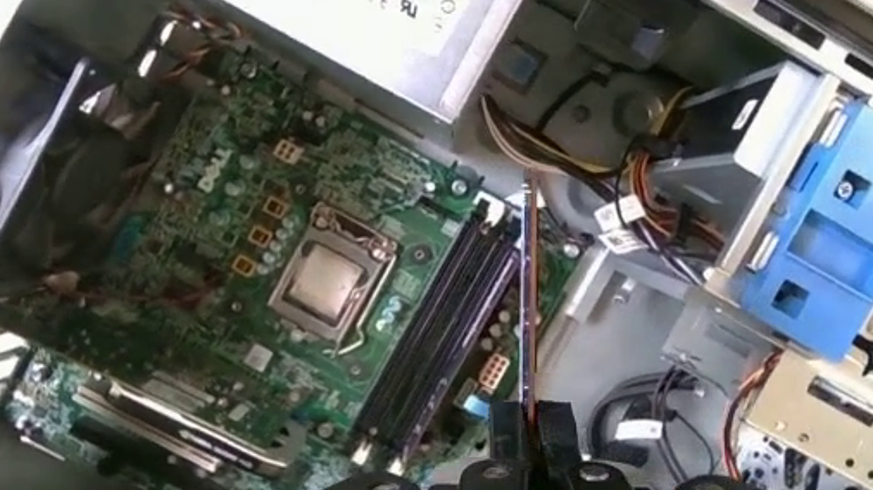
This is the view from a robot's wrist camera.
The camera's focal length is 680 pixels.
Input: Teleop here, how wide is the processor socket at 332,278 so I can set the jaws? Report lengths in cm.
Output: 5.0
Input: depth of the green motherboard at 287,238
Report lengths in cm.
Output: 37.8
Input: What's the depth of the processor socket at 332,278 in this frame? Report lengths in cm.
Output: 37.7
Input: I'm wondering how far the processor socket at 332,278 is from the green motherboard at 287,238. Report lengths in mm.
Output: 33
